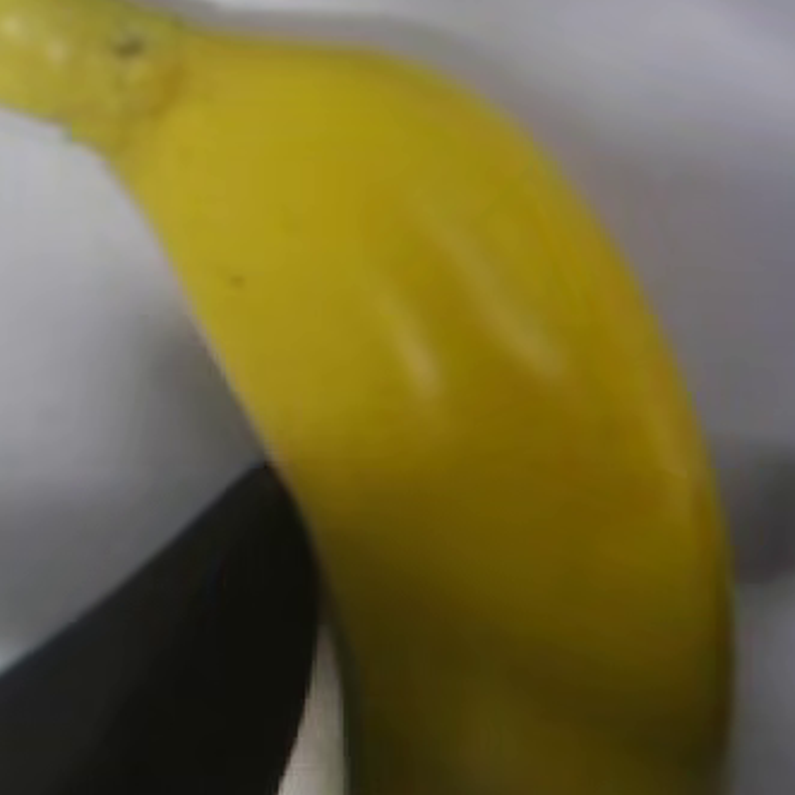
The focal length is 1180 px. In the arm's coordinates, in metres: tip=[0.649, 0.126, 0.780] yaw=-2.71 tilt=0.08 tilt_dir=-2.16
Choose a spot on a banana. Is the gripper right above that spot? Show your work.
Banana: pixel (435, 421)
Going straight down, the gripper lands at: (554, 545)
Gap right in the picture ≈ -0.011 m
Gap up in the picture ≈ 0.021 m
Picture right, in the arm's axes = (cos(yaw), sin(yaw)) = (cos(-2.71), sin(-2.71)) = (-0.908, -0.418)
Picture up, in the arm's axes = (-sin(yaw), cos(yaw)) = (0.418, -0.908)
Move = gap right * picture right + gap up * picture up = -0.011 * (-0.908, -0.418) + 0.021 * (0.418, -0.908) = (0.019, -0.014) m
Goal = tip + move = (0.649, 0.126) + (0.019, -0.014) = (0.668, 0.112) m
Length of the move = sqrt(0.019^2 + (-0.014)^2) = 0.024 m
Lined up (within 0.02 m)? 0.024 >= 0.02, so no
